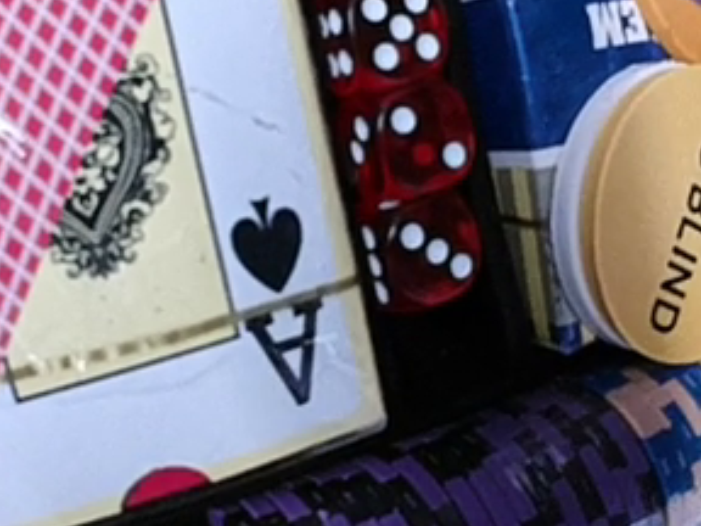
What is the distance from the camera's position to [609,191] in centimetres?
11.4

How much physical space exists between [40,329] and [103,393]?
0.01m

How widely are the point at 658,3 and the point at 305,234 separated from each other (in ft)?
0.22

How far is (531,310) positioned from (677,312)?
0.077ft

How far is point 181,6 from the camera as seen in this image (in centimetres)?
9.3

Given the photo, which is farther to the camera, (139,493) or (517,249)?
(517,249)

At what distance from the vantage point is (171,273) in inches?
3.81

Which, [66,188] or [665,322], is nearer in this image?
[66,188]

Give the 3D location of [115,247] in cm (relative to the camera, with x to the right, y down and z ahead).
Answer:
(-2.7, -0.2, 9.4)

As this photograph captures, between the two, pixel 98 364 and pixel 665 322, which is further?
pixel 665 322

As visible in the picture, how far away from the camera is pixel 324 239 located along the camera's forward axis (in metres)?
0.10

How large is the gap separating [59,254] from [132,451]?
1.03 inches

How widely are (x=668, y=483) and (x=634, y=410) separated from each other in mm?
13

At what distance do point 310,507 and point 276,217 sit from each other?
38mm

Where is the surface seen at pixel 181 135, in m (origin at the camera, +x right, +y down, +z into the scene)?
(-0.020, -0.015, 0.095)

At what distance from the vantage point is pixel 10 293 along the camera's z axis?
89 mm

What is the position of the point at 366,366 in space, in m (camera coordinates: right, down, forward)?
(0.002, 0.014, 0.110)

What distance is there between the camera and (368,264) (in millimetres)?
118

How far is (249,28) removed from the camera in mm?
97

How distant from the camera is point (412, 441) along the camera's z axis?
120 millimetres

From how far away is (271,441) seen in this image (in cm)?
10.6
